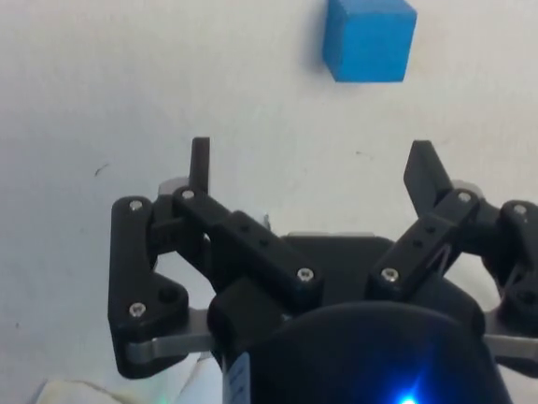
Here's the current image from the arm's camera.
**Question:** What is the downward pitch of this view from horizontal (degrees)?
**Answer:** 55°.

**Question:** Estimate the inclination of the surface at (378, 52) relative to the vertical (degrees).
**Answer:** 89°.

